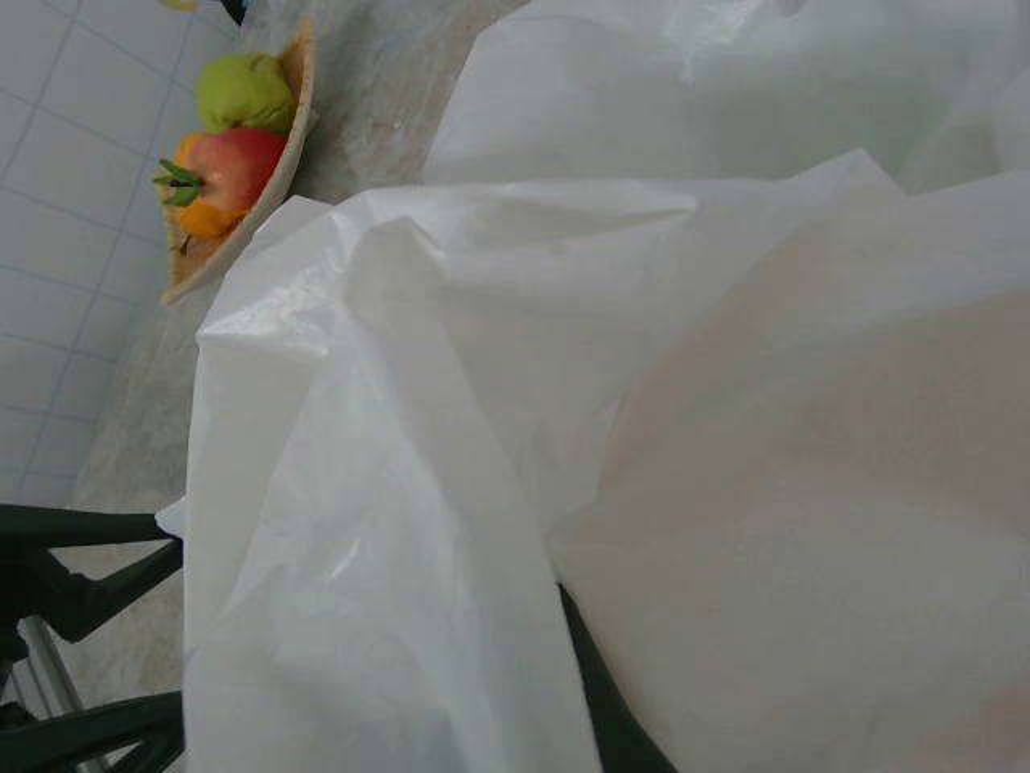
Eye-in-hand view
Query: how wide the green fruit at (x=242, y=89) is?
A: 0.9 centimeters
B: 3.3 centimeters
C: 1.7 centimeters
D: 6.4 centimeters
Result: D
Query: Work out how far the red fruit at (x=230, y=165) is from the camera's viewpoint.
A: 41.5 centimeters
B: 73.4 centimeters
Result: A
